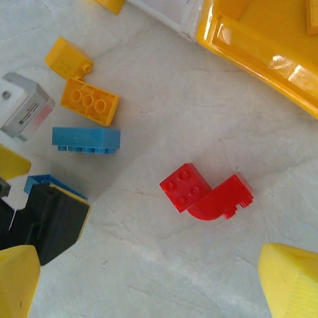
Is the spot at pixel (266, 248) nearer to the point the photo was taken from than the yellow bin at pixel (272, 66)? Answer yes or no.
Yes.
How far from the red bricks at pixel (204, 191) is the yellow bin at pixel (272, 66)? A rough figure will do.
10 cm.
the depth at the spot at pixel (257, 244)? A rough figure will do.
22 cm.
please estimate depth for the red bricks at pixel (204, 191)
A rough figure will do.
22 cm.
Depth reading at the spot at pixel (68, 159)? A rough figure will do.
29 cm.
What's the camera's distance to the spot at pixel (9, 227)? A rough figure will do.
18 cm.
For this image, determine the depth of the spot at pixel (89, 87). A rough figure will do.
26 cm.
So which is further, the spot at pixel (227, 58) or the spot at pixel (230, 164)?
The spot at pixel (230, 164).
